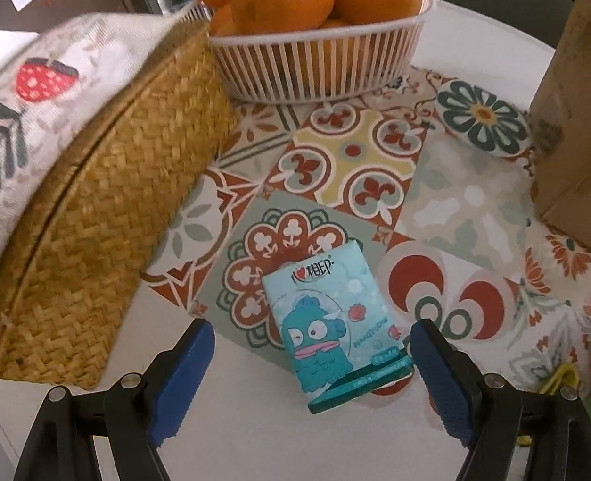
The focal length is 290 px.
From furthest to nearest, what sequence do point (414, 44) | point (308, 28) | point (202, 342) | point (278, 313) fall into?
1. point (414, 44)
2. point (308, 28)
3. point (278, 313)
4. point (202, 342)

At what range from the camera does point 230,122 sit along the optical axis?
0.216m

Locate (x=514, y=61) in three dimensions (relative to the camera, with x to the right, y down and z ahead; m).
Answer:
(0.279, -0.237, 0.241)

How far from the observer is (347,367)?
11.7 centimetres

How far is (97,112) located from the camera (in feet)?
0.388

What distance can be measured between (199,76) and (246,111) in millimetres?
73

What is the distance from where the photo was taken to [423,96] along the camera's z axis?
21.8 cm

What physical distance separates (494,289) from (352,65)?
0.184m

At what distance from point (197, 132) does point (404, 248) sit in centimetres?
15.6

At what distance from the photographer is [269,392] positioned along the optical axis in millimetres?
142

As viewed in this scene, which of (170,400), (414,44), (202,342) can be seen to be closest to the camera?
(170,400)

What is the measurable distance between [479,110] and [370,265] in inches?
7.28

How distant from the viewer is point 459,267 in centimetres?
15.4

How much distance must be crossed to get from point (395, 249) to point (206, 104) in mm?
159

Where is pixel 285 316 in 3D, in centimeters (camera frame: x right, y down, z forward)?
(-0.5, 3.5, 13.1)

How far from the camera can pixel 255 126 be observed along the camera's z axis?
224mm

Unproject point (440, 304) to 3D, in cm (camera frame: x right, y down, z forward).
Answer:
(8.2, 3.6, 14.7)

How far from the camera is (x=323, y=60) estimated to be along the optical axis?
0.177 m

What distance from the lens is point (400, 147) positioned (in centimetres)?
19.5

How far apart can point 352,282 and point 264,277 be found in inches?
1.67

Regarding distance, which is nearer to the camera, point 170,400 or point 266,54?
point 170,400

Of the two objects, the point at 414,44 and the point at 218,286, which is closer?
the point at 218,286

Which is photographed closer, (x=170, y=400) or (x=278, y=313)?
(x=170, y=400)
